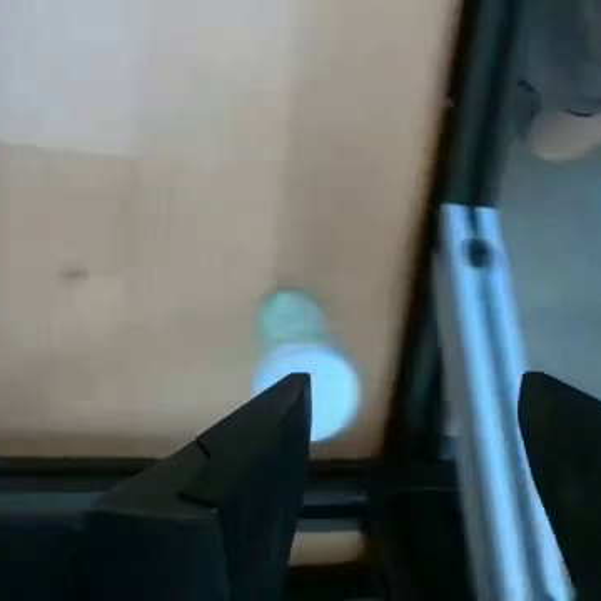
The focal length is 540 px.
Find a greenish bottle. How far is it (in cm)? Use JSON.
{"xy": [299, 358], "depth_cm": 13.7}
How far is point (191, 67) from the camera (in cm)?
16.3
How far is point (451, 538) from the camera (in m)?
0.204
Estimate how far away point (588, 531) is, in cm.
7.5
